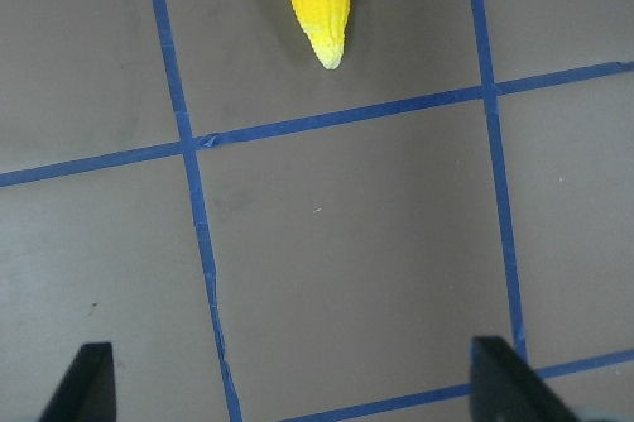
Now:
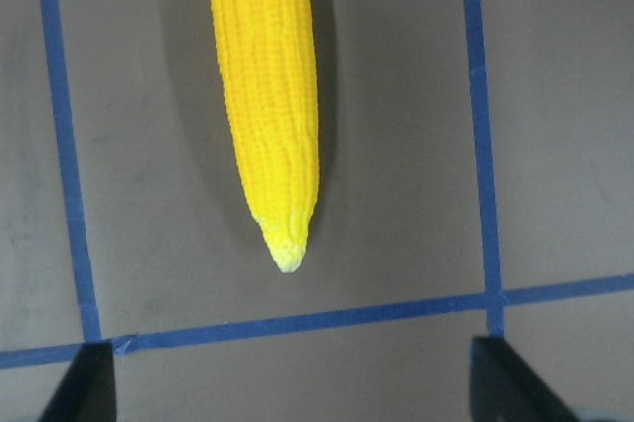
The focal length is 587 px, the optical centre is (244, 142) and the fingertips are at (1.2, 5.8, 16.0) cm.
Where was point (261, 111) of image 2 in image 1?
out of view
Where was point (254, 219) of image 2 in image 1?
[303, 29]
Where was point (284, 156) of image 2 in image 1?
out of view
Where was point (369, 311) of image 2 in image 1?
[393, 105]
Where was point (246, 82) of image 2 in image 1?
out of view
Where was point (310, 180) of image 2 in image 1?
out of view
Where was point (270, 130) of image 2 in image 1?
out of view
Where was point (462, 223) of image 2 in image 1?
[461, 32]
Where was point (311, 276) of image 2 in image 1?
[347, 79]
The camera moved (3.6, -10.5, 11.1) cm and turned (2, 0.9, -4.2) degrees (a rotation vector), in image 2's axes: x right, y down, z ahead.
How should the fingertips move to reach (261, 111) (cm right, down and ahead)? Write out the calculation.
In image 1: out of view, so can't triangulate
Depth ≈ 29.3 cm
Right of the camera = (x - centre x) × depth / focal length = (261 - 244) × 29.3 / 587 = 0.8 cm
Down from the camera = (y - centre y) × depth / focal length = (111 - 142) × 29.3 / 587 = -1.5 cm
Offset = (right, down, depth) - fingertips = (0.8, -1.5, 29.3) - (1.2, 5.8, 16.0) = (-0.4, -7.3, 13.3) cm
Would closing now pinch that exact spot? no
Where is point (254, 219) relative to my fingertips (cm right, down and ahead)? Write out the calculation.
In image 1: (303, 29)
Lens distortion: small
Without the rotation = (303, 29) rotated by (-2, -0.9, 4.2) degrees = (301, 54)
Disparity in y = 54 - 219 = -165 px
Pixels from centre = 54 - 142 = -88 px
Depth = (focal length × move down - pixels from centre × move ahead) / disparity = (587 × (-10.5) - (-88) × 11.1) / (-165) = (-6163.5 - (-976.8)) / (-165) = -5186.7 / (-165) = 31.4 cm
Right of the camera = (x - centre x) × depth / focal length = (254 - 244) × 31.4 / 587 = 0.5 cm
Down from the camera = (y - centre y) × depth / focal length = (219 - 142) × 31.4 / 587 = 4.1 cm
Offset = (right, down, depth) - fingertips = (0.5, 4.1, 31.4) - (1.2, 5.8, 16.0) = (-0.7, -1.7, 15.4) cm
Would closing now pinch that exact spot? no
